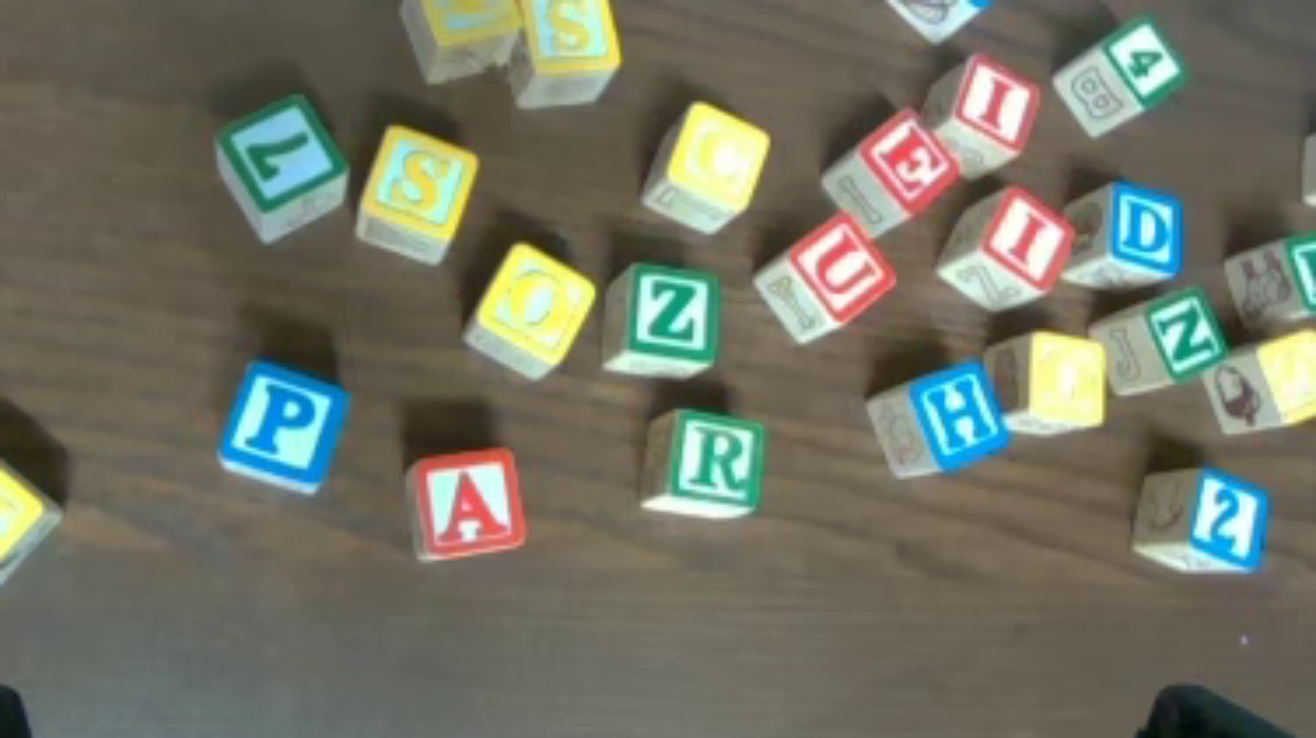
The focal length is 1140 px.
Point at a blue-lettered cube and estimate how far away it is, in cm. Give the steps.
Location: (292, 407)
Opposite edges: (231, 411), (334, 445)
Apparent span = √((334 − 231)² + (445 − 411)²) = 108 px
Real span ≈ 3.1 cm
Distance from the camera = focal length × real span ÷ apparent span = 1140 × 3.1 ÷ 108 = 32.7 cm
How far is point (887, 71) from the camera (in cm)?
43.6
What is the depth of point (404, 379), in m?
0.37
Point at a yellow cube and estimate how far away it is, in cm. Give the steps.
Location: (421, 169)
Opposite edges: (396, 249), (437, 137)
Apparent span = √((437 − 396)² + (249 − 137)²) = 119 px
Real span ≈ 3.7 cm
Distance from the camera = focal length × real span ÷ apparent span = 1140 × 3.7 ÷ 119 = 35.4 cm
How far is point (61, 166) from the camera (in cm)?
35.4
